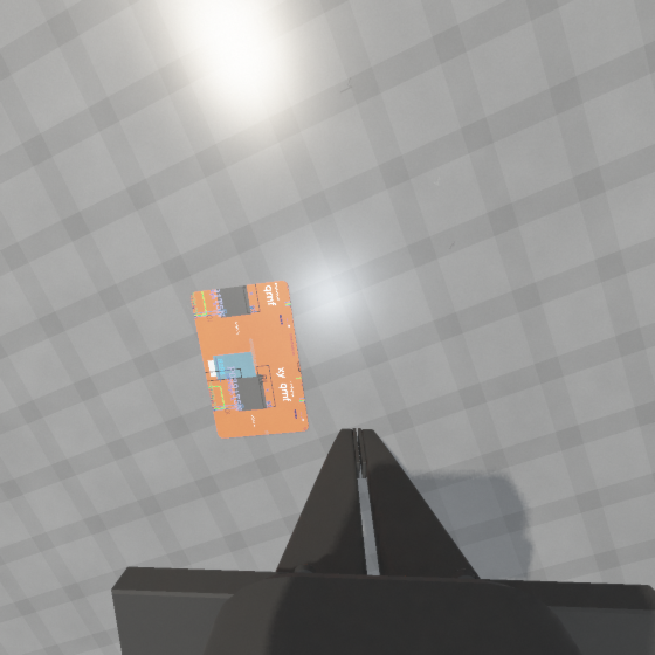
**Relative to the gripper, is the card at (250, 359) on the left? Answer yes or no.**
yes

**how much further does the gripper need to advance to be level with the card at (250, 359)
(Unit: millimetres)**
15 mm more.

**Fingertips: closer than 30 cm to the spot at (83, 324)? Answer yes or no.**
yes

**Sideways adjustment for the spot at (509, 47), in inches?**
Looks like 2.6 in right.

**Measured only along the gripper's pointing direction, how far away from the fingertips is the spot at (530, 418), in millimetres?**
The spot at (530, 418): 12 mm.

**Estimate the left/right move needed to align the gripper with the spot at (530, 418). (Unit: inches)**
Maybe 3.7 in right.

